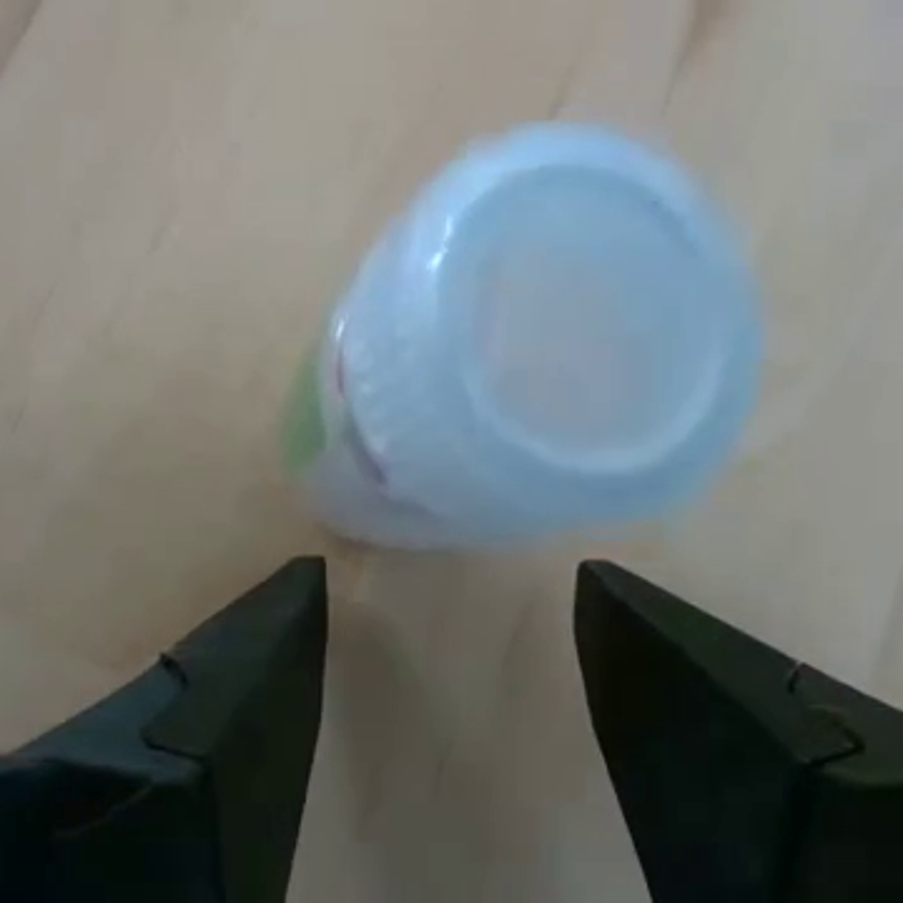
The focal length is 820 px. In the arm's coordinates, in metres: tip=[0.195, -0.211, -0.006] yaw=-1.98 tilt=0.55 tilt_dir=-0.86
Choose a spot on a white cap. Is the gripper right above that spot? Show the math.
White cap: pixel (540, 339)
Where the gripper would land: (443, 598)
Offset right in the picture ≈ -0.013 m (as if seen from straight overhead; perspective puts the point's pixel right of the landing spot)
Offset up in the picture ≈ 0.020 m
Picture right, in the arm's axes = (cos(yaw), sin(yaw)) = (cos(-1.98), sin(-1.98)) = (-0.398, -0.917)
Picture up, in the arm's axes = (-sin(yaw), cos(yaw)) = (0.917, -0.398)
Move = offset right × picture right + offset up × picture up = -0.013 × (-0.398, -0.917) + 0.020 × (0.917, -0.398) = (0.024, 0.004) m
Target = tip + move = (0.195, -0.211) + (0.024, 0.004) = (0.219, -0.207) m
Length of the move = √(0.024² + 0.004²) = 0.024 m
Lined up (within 0.02 m)? 0.024 ≥ 0.02, so no
